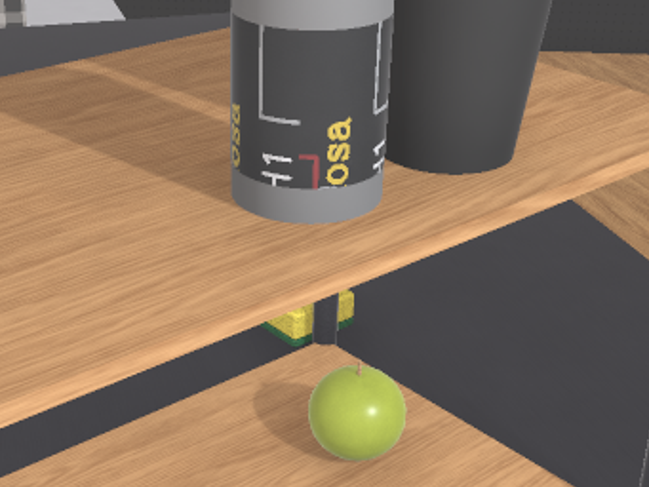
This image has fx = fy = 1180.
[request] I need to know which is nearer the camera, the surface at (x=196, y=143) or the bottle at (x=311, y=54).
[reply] I'd say the bottle at (x=311, y=54).
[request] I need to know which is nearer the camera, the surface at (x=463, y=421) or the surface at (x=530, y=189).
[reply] I'd say the surface at (x=530, y=189).
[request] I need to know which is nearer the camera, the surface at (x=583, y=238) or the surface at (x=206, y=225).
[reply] I'd say the surface at (x=206, y=225).
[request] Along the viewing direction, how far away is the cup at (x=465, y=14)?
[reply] It's 47.6 centimeters away.
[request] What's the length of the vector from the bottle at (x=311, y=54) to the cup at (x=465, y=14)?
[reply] The distance is about 7.6 centimeters.
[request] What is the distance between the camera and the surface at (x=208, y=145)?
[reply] Somewhere near 53.8 centimeters.
